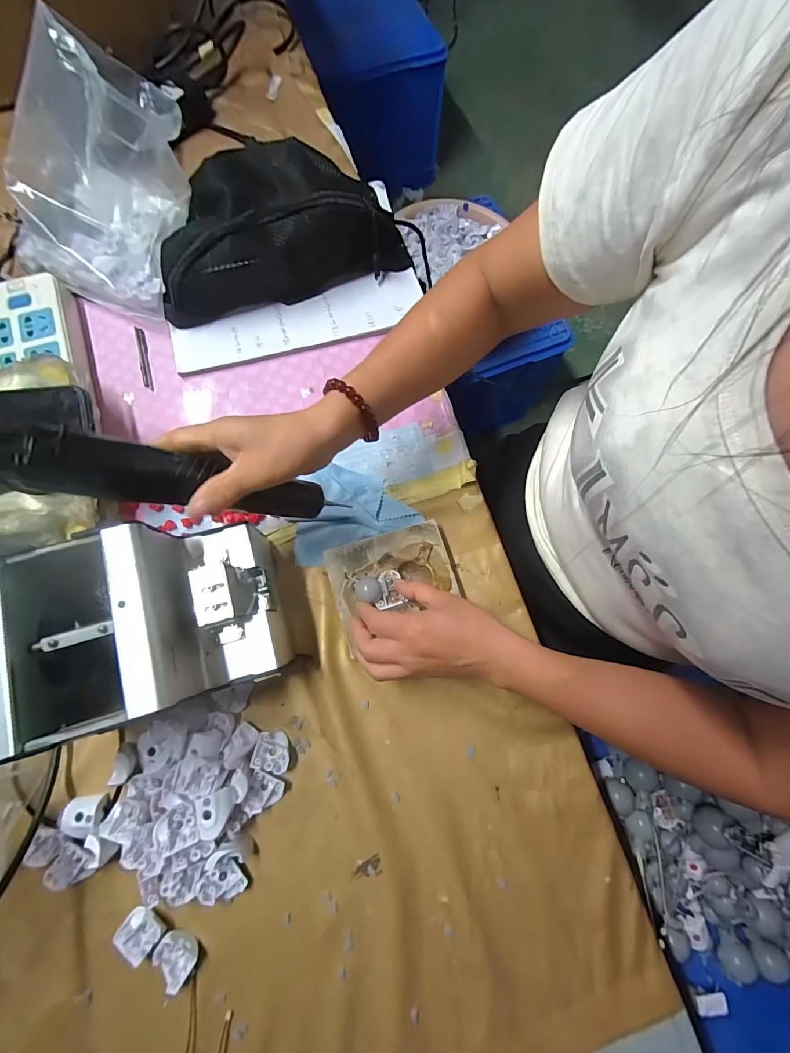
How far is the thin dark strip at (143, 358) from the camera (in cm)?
44.5
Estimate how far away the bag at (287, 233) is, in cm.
43.7
